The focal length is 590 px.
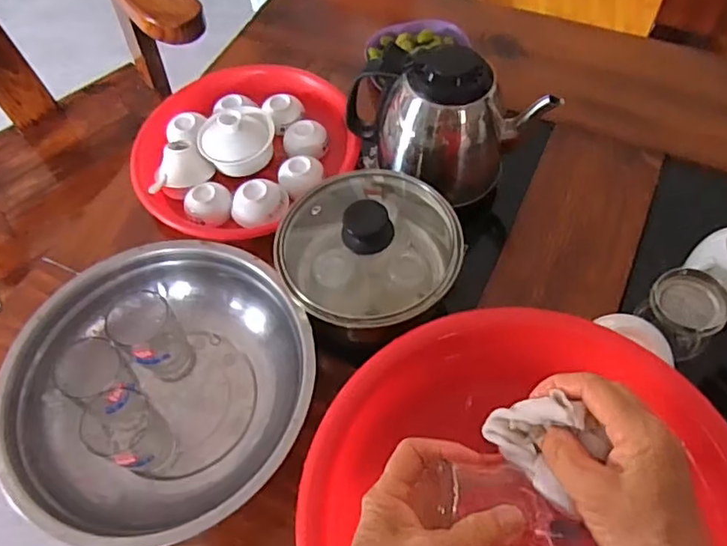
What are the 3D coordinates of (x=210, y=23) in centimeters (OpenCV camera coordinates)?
(-44.7, -73.2, 172.8)

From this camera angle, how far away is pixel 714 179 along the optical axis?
2.027 feet

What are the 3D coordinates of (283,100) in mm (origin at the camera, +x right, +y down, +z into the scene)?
(-95, -205, 701)

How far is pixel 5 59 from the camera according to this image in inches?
46.33

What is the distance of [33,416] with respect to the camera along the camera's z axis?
1.635 ft

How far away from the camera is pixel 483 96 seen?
0.54 metres

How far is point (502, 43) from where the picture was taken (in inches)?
30.82

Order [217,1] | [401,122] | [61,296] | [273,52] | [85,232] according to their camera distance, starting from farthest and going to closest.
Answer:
[217,1] → [273,52] → [85,232] → [401,122] → [61,296]

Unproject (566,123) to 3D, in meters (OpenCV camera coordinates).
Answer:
(0.241, -0.178, 0.697)

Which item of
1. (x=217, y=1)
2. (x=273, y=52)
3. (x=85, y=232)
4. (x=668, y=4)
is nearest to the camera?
(x=85, y=232)

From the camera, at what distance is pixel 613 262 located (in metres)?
0.59

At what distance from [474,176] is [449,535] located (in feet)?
1.30

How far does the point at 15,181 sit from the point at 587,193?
107.8 centimetres

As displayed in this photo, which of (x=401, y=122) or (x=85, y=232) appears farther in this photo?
(x=85, y=232)

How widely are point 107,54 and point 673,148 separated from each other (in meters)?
2.27

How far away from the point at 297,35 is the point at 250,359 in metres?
0.48

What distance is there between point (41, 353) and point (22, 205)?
2.504 ft

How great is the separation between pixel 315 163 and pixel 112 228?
245 millimetres

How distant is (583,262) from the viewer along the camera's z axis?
59.0 centimetres

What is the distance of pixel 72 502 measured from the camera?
47.8 centimetres

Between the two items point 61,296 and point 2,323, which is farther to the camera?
point 2,323

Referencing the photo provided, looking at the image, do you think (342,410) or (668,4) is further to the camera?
(668,4)

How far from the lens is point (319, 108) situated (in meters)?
0.72
